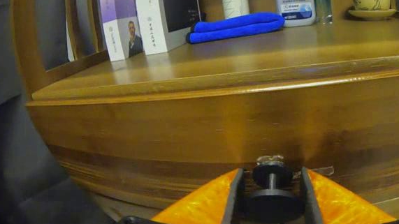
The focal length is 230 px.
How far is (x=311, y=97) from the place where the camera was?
0.372 ft

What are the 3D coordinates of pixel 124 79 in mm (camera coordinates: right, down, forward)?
(-63, -27, 182)

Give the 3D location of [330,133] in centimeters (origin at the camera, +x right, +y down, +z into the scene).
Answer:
(7.7, 1.7, 12.1)

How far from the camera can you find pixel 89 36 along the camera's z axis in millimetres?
324

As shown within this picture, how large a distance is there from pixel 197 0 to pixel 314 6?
0.217 metres

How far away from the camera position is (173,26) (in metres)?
0.300

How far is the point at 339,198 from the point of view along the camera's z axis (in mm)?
90

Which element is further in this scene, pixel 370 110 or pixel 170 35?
pixel 170 35

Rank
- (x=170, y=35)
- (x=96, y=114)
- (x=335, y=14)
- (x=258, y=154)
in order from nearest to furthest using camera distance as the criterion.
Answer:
(x=258, y=154)
(x=96, y=114)
(x=170, y=35)
(x=335, y=14)

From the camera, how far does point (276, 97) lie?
0.121 m

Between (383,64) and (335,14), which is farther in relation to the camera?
(335,14)

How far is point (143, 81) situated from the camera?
16.1 centimetres

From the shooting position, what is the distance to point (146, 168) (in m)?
0.185

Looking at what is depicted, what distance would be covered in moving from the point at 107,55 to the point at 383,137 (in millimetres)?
385

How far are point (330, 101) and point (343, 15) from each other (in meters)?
0.391

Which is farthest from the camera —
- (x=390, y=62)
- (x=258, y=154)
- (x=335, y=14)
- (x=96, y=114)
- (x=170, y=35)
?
(x=335, y=14)

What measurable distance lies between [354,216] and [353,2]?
0.395 m

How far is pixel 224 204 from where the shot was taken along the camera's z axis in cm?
10.8

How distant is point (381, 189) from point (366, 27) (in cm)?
23.3

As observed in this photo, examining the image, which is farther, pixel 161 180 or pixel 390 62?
pixel 161 180

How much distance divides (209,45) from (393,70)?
21.5 cm

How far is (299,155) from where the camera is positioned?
13.5cm

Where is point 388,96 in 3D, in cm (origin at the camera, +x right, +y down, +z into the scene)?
(10.5, -0.7, 9.7)
